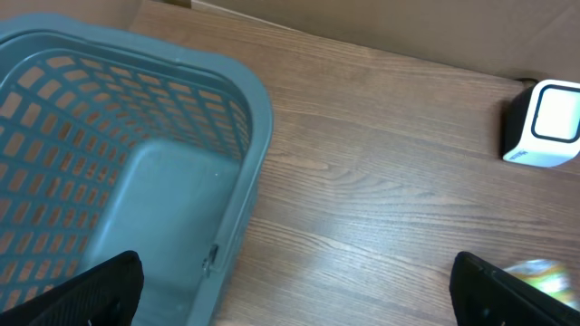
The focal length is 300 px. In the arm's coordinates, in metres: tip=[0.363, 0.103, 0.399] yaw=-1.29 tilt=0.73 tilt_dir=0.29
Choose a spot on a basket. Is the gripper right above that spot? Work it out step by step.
Basket: pixel (136, 113)
Going straight down, the gripper lands at: (290, 251)
Error right in the picture ≈ -0.225 m
Error up in the picture ≈ 0.189 m
Picture right, in the arm's axes = (cos(yaw), sin(yaw)) = (cos(-1.29), sin(-1.29)) = (0.277, -0.961)
Picture up, in the arm's axes = (-sin(yaw), cos(yaw)) = (0.961, 0.277)
Move = error right * picture right + error up * picture up = -0.225 * (0.277, -0.961) + 0.189 * (0.961, 0.277) = (0.119, 0.269) m
New position = tip + move = (0.363, 0.103) + (0.119, 0.269) = (0.482, 0.372) m
Distance to move = sqrt(0.119^2 + 0.269^2) = 0.294 m
Lined up (within 0.02 m)? 0.294 >= 0.02, so no
